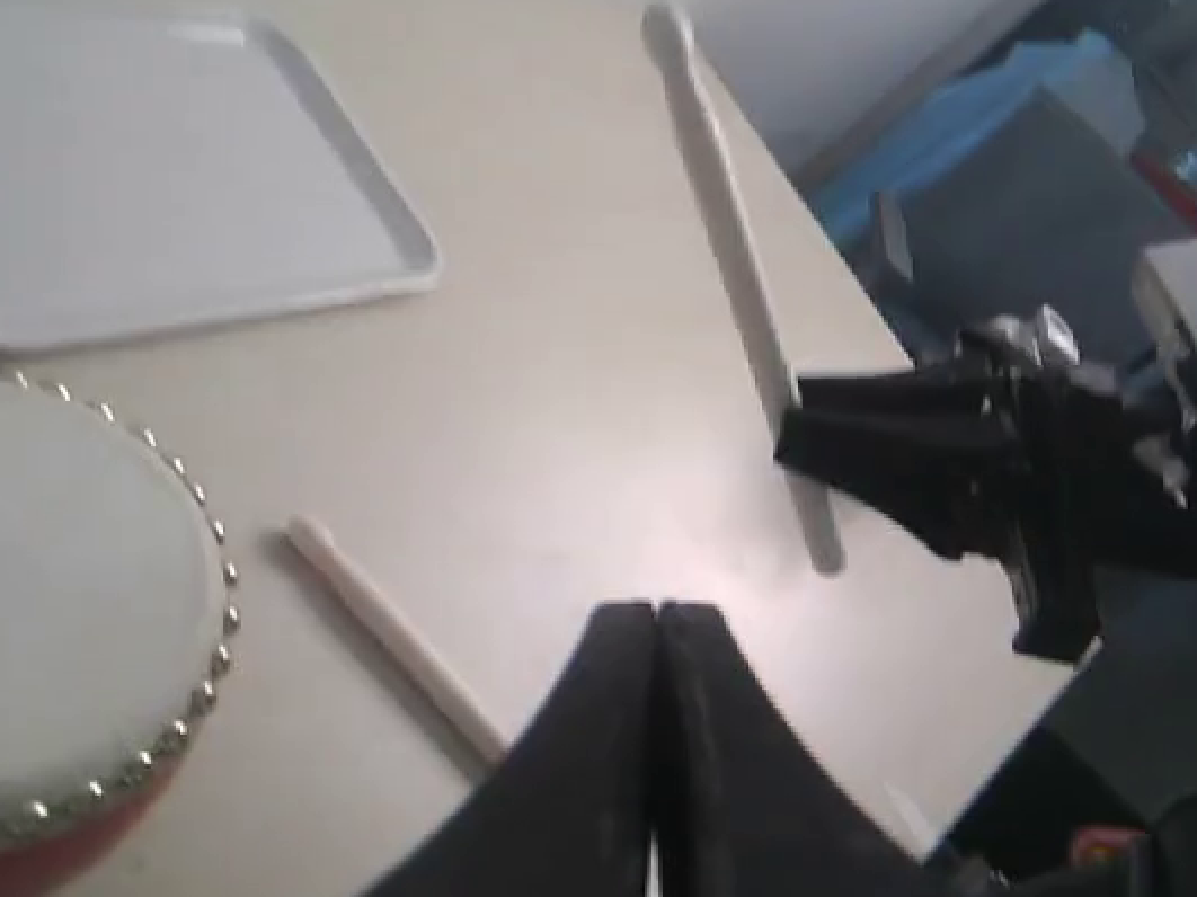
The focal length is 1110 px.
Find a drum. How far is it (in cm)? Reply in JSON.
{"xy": [84, 573], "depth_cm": 26.6}
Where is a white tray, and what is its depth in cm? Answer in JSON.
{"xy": [154, 172], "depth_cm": 50.6}
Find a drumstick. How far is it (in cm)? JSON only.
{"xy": [355, 589], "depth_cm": 44.5}
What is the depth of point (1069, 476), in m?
0.357
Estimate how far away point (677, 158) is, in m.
0.900
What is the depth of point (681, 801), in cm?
8.5
